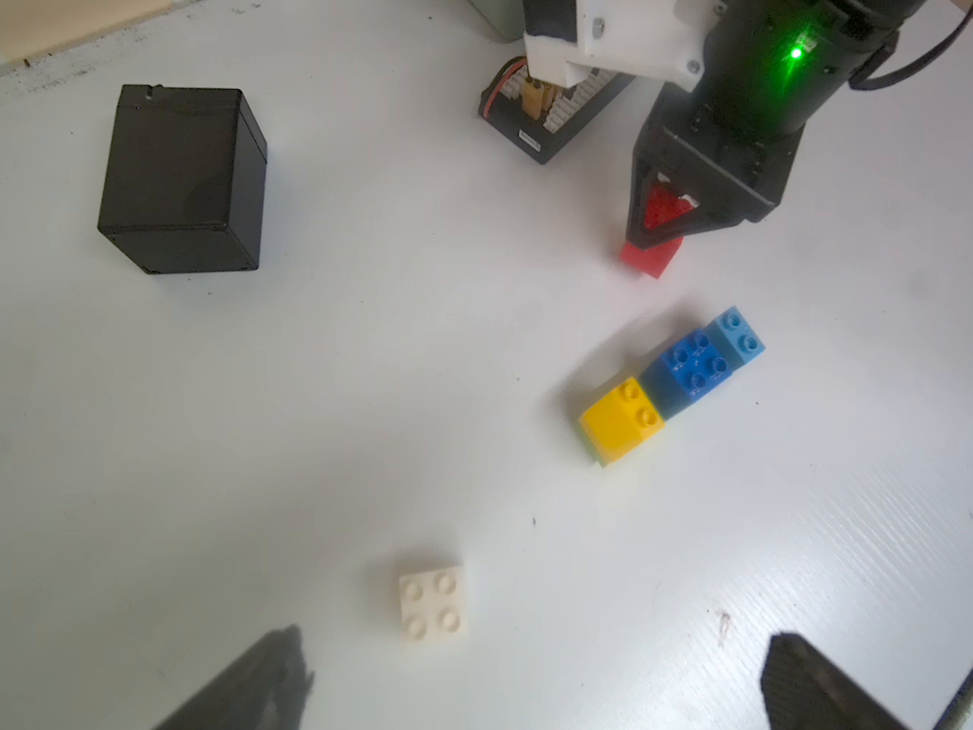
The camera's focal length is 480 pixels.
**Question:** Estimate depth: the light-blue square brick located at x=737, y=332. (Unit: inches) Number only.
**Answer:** 11.2

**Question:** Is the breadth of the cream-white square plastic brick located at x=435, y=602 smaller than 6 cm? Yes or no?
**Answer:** Yes

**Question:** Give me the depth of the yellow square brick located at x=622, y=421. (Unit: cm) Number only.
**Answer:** 26.8

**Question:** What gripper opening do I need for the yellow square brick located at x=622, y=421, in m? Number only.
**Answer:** 0.044

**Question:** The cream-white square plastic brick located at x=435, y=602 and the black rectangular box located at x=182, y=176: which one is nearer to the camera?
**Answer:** cream-white square plastic brick

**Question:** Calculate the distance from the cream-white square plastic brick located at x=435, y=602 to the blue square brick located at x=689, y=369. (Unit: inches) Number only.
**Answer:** 6.9

